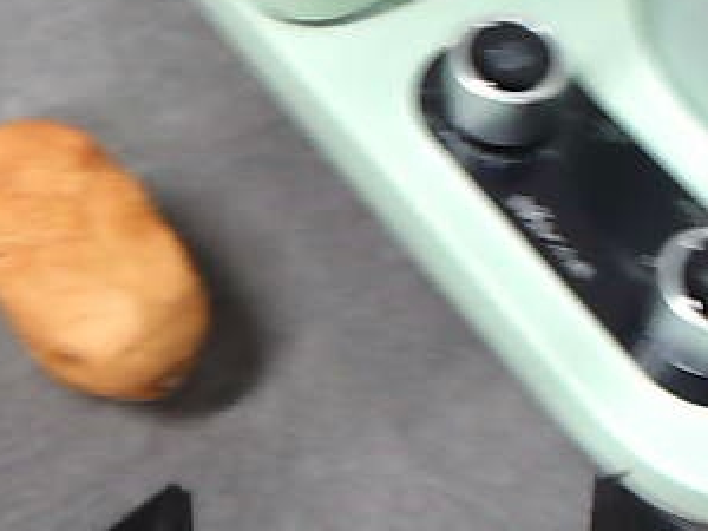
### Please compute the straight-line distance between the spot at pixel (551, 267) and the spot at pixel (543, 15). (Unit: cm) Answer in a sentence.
The straight-line distance between the spot at pixel (551, 267) and the spot at pixel (543, 15) is 9.3 cm.

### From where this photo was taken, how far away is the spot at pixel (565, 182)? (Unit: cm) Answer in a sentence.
From the viewpoint of this photo, the spot at pixel (565, 182) is 29.7 cm away.

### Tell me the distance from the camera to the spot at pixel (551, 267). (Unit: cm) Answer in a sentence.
The camera sees the spot at pixel (551, 267) at a depth of 28.3 cm.

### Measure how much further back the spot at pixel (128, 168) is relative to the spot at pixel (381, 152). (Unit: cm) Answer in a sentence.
The spot at pixel (128, 168) is farther from the camera than the spot at pixel (381, 152) by 6.2 cm.

